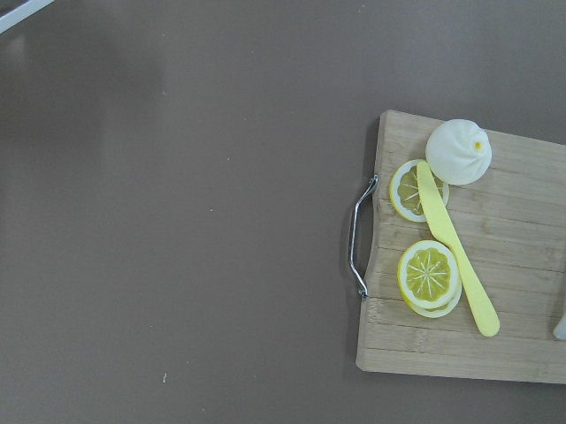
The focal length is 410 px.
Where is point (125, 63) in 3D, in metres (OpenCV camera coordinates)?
(-0.137, -0.131, 0.356)

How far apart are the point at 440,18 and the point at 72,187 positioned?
15.25 inches

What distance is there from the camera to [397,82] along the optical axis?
0.403 metres

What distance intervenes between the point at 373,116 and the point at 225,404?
0.962ft

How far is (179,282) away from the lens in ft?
1.150

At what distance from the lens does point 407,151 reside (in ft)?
1.262

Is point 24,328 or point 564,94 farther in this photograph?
point 564,94

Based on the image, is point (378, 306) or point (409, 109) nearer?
point (378, 306)

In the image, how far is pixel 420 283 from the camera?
0.360m

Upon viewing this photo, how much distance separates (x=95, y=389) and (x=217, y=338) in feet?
0.342

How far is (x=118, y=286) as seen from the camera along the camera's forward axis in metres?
0.341

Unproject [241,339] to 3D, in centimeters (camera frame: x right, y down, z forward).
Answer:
(-3.6, 10.9, 35.6)

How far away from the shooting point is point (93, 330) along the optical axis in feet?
1.098

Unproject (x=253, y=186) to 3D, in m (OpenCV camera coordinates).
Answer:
(-0.027, -0.025, 0.369)

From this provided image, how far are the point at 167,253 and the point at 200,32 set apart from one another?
200mm

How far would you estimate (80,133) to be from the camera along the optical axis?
0.345 meters

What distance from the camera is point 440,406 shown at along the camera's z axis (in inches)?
15.13

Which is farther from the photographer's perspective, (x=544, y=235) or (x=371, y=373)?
(x=544, y=235)

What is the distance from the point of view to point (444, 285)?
1.195 feet

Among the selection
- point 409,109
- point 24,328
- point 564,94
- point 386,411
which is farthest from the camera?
point 564,94

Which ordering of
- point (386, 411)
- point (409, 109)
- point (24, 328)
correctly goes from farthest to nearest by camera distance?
point (409, 109), point (386, 411), point (24, 328)

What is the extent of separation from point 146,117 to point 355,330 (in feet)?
0.870

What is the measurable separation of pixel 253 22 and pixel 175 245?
0.216 metres
